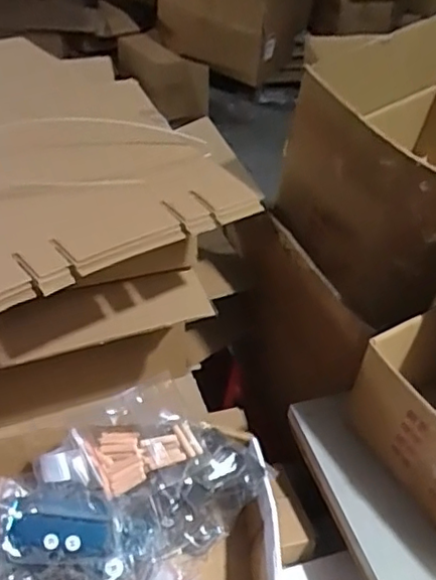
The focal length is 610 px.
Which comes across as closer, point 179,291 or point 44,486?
point 44,486

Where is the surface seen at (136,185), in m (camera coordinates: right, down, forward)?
(-0.078, -0.095, 0.632)

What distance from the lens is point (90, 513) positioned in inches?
17.12

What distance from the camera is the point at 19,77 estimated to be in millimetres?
878

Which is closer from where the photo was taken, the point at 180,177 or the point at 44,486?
the point at 44,486

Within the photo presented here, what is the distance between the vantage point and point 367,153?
2.206ft

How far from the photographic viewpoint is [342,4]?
2585 millimetres

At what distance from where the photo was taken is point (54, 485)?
1.548 feet

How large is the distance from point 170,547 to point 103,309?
0.333 metres

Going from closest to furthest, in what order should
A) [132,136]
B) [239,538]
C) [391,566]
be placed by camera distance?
[239,538] → [391,566] → [132,136]

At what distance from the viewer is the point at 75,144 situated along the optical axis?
680mm

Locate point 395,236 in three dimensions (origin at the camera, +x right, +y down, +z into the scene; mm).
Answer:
(202, -56, 709)

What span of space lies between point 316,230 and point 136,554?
50.1 centimetres

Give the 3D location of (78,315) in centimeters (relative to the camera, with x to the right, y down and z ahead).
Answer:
(-16.0, 3.4, 71.4)

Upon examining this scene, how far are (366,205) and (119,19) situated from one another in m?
2.216

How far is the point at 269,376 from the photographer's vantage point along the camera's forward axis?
92.6cm

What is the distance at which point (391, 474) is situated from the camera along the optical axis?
59.4 cm

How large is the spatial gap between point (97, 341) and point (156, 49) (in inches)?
85.68

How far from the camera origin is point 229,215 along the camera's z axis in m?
0.624

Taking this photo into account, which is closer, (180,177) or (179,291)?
(180,177)

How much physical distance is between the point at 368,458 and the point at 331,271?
299 millimetres

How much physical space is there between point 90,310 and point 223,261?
29.1cm

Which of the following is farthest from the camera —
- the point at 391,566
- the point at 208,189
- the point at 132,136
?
the point at 132,136
